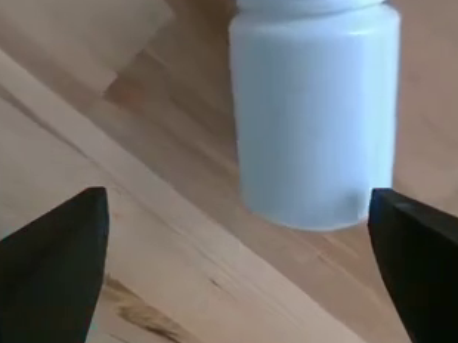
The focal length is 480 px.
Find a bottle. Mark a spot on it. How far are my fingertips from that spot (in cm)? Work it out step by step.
Where the fingertips would meet: at (247, 205), depth ≈ 10.9 cm
Bottle: at (315, 25), depth ≈ 9.9 cm
Ahead = object depth − fingertip depth = 9.9 − 10.9 = -1.0 cm
Right of the fingertips ≈ 1.3 cm
Down from the fingertips ≈ -3.9 cm
Total distance = √(ahead² + right² + down²) = √((-1.0)² + 1.3² + (-3.9)²) = 4.2 cm
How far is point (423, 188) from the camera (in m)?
0.157
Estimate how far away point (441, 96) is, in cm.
14.4
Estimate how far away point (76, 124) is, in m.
0.152
